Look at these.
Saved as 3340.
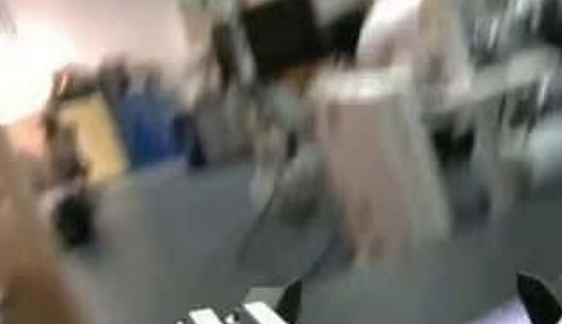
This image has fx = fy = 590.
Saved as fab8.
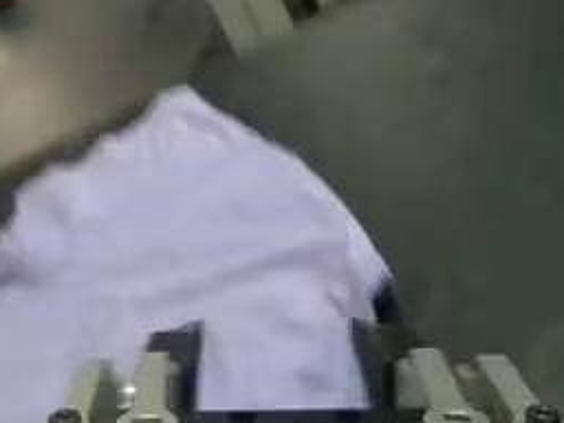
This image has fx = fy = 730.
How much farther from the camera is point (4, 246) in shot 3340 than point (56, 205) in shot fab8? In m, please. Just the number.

0.64

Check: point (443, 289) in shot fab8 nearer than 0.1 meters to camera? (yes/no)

no

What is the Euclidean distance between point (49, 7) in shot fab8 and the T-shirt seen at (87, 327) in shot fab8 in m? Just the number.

4.08

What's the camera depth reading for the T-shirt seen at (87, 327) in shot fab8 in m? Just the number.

0.37

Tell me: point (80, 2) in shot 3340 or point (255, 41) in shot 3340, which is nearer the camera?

point (255, 41) in shot 3340

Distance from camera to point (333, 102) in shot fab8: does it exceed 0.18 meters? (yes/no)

yes

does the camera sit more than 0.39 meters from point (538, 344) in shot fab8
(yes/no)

no

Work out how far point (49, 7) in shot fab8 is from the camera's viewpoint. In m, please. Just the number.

4.06

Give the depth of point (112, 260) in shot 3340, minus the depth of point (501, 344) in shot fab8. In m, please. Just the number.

4.15

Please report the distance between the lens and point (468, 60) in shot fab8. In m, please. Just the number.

0.42

